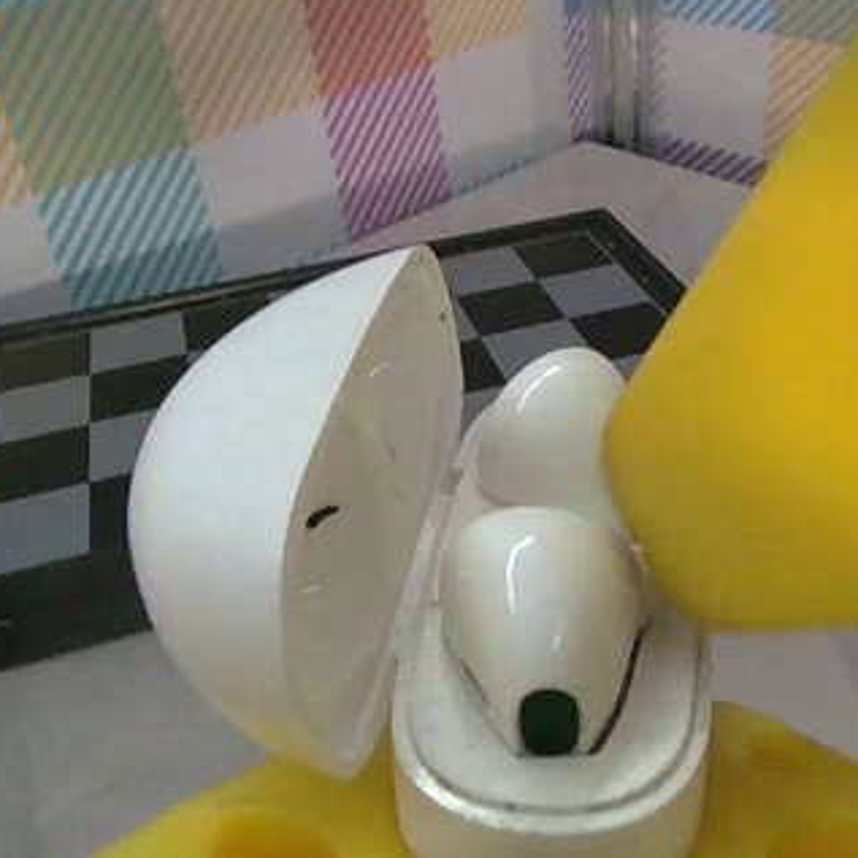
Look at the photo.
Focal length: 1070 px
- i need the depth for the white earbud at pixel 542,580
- The depth is 6.4 centimeters.
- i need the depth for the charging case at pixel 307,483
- The depth is 6.1 centimeters.
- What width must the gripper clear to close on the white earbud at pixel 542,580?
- About 1.2 centimeters, judging by the image.
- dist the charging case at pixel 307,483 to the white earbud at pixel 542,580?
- About 1.5 centimeters.
